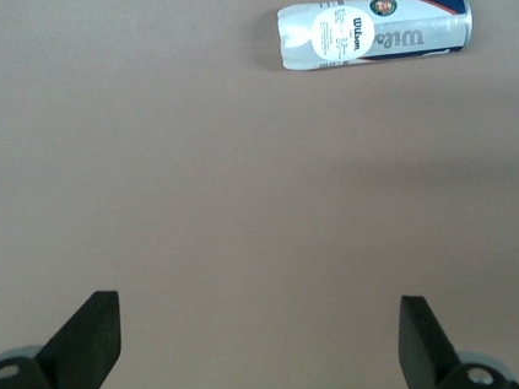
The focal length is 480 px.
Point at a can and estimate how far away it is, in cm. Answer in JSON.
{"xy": [367, 30], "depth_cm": 52.2}
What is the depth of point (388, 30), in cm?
52.2
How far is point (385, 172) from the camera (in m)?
0.628
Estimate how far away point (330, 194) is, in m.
0.634
